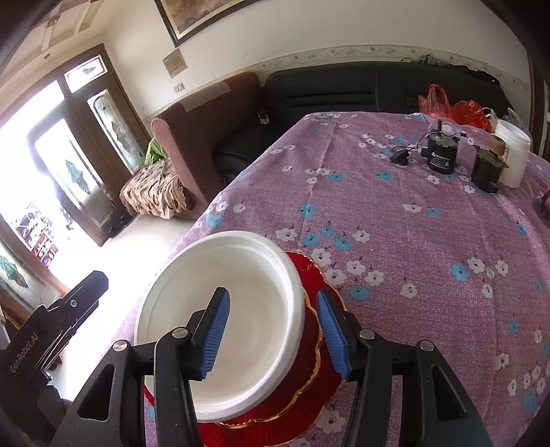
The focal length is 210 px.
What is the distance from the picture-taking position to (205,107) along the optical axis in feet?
3.68

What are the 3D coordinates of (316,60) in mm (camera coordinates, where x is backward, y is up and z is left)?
(-1160, 1349, -342)

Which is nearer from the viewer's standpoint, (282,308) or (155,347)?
(155,347)

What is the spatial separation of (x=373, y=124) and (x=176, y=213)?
1635 millimetres

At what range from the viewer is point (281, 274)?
5.66 inches

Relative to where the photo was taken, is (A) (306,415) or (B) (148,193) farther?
(B) (148,193)

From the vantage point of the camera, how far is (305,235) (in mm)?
270

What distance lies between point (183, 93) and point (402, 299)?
2708mm

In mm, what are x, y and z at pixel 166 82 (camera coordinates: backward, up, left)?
(-1822, 1883, 1285)

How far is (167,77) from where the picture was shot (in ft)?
5.74

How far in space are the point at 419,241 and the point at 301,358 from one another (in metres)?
0.19

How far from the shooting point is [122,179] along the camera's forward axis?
95.10 inches

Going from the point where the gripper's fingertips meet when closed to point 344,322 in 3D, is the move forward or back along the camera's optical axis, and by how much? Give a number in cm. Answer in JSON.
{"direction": "back", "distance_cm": 4.5}

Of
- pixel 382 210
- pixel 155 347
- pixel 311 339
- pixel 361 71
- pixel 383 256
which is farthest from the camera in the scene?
pixel 361 71

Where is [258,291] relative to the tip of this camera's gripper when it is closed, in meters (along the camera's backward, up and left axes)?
(-0.054, -0.011, 0.012)

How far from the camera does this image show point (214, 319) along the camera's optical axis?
0.294ft

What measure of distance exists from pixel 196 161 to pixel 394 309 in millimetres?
1327

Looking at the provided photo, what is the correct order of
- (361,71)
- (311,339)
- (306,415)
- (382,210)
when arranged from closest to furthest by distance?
1. (306,415)
2. (311,339)
3. (382,210)
4. (361,71)

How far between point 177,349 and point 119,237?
9.221 feet

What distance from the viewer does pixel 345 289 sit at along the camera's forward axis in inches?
8.07

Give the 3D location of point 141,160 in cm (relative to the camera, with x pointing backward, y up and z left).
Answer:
(-264.7, 117.3, 200.6)

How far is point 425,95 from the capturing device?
778 millimetres

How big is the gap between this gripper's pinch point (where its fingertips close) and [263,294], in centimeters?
5.2

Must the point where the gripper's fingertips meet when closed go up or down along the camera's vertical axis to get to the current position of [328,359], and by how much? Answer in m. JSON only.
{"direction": "down", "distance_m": 0.056}

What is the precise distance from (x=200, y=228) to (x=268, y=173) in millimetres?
164

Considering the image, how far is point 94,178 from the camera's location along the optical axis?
2.06 meters
